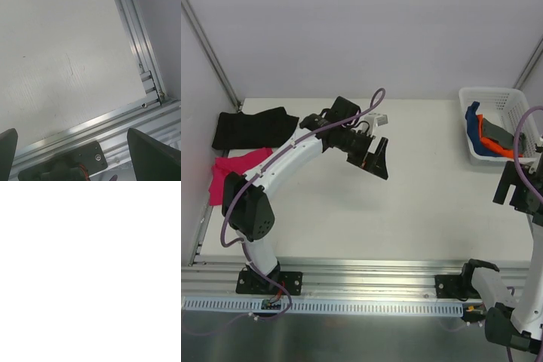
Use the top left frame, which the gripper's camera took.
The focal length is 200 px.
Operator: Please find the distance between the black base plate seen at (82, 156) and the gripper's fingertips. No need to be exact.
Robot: 32 centimeters.
